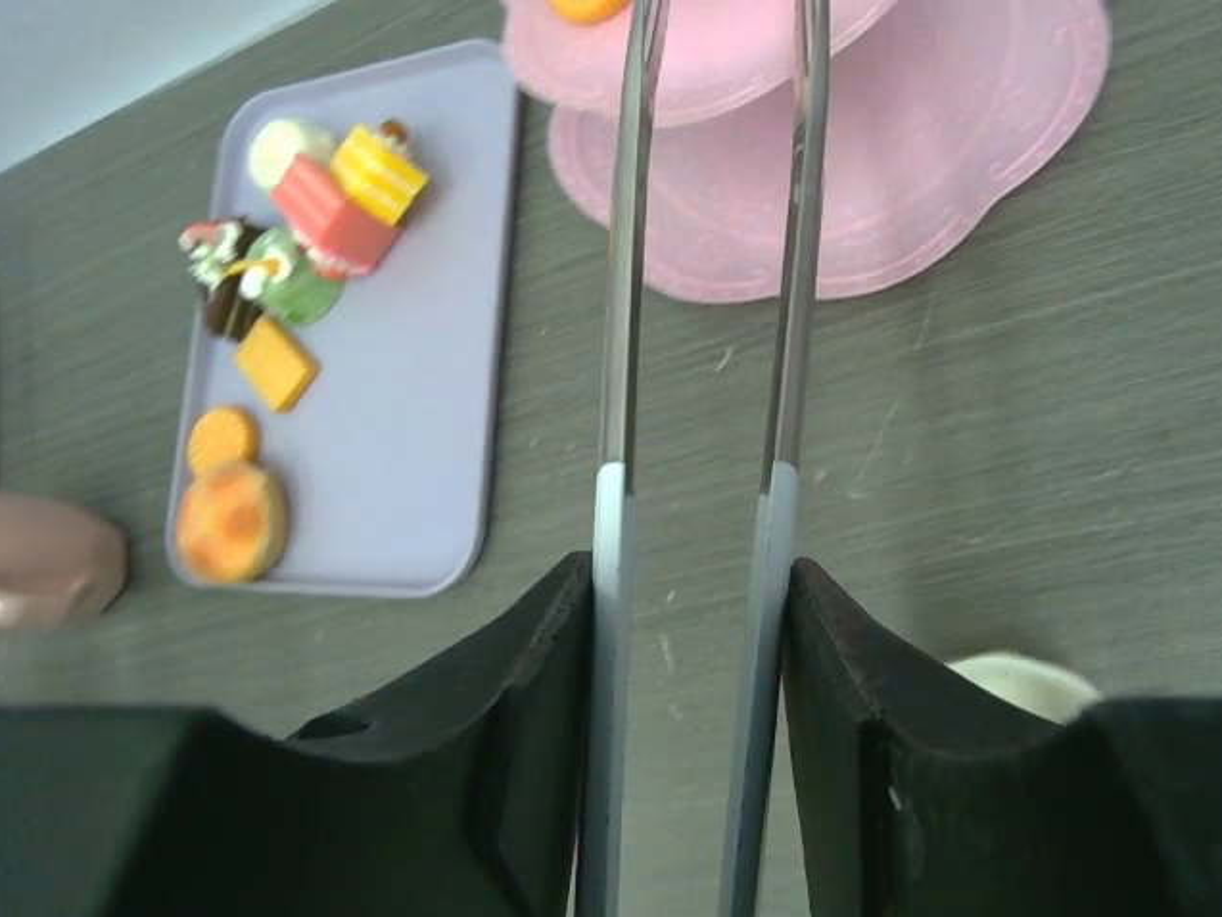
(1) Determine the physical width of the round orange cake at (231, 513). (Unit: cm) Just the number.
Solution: 5.7
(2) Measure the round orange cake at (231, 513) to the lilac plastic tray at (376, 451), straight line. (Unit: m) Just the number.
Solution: 0.081
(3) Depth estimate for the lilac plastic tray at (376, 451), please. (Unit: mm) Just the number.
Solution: 451
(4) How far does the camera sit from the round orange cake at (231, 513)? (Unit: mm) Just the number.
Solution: 436
